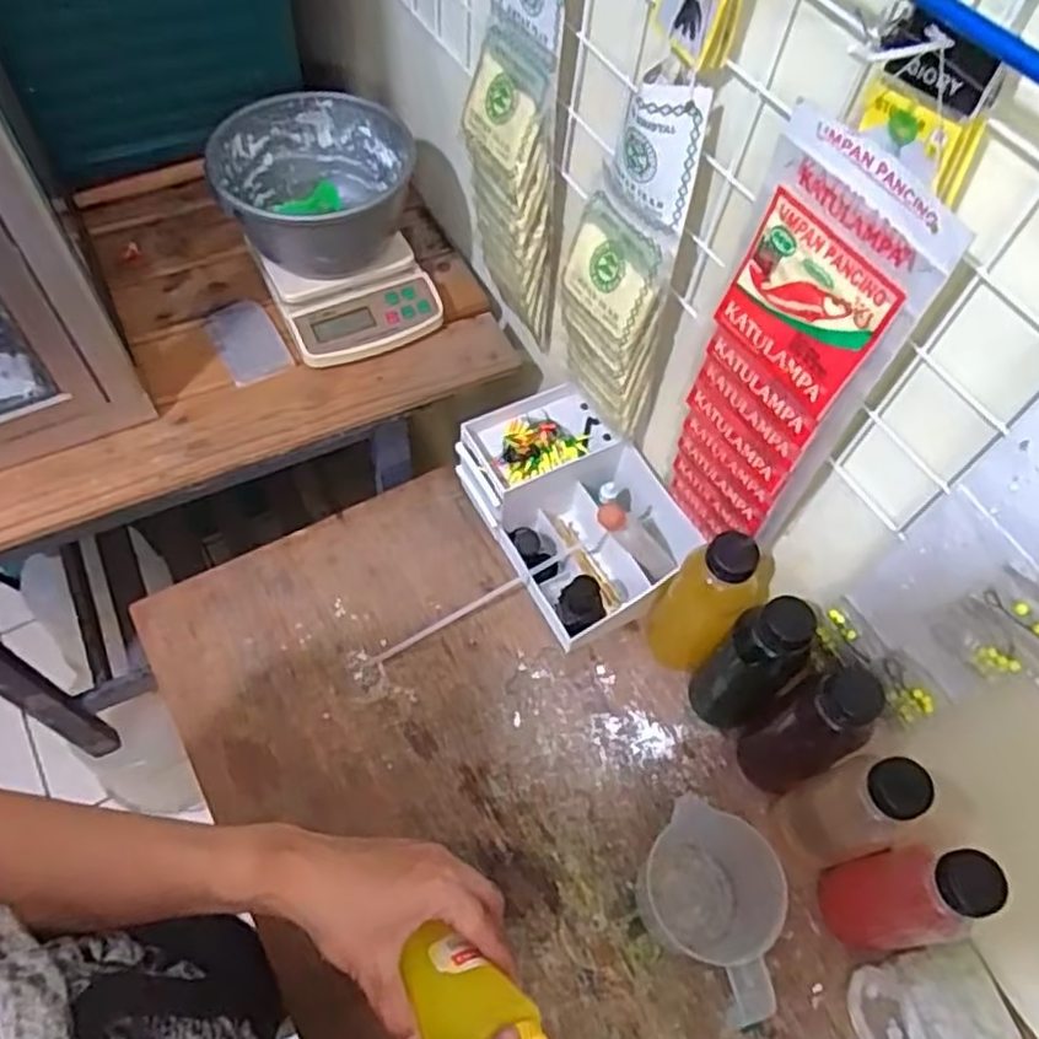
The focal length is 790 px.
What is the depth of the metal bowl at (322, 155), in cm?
80.7
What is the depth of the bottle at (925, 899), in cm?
58.7
